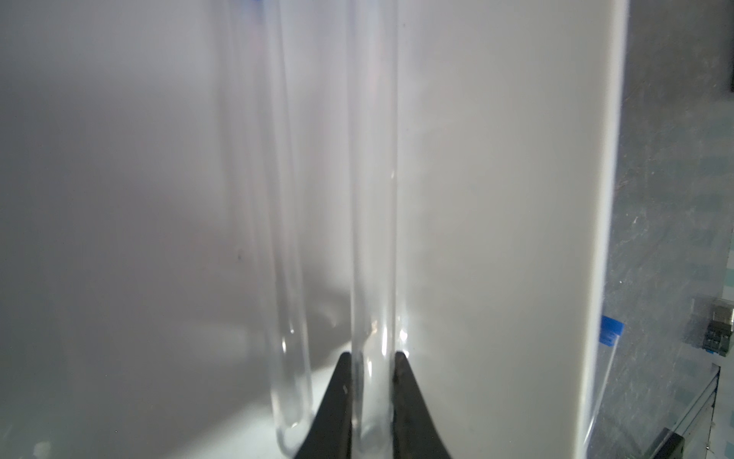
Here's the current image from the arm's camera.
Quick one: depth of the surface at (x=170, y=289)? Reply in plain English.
The depth of the surface at (x=170, y=289) is 73 mm.
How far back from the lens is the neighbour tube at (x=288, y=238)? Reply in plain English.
The z-distance from the camera to the neighbour tube at (x=288, y=238) is 87 mm.
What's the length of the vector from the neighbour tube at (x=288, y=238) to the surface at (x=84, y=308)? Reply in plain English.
As the crow flies, the neighbour tube at (x=288, y=238) to the surface at (x=84, y=308) is 52 mm.
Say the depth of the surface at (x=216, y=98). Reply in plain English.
Looking through the camera, the surface at (x=216, y=98) is about 72 mm away.
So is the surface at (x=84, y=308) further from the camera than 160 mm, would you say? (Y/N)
N.
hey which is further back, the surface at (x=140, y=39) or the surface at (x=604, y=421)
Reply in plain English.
Of the pair the surface at (x=140, y=39) and the surface at (x=604, y=421), the one farther out is the surface at (x=604, y=421).
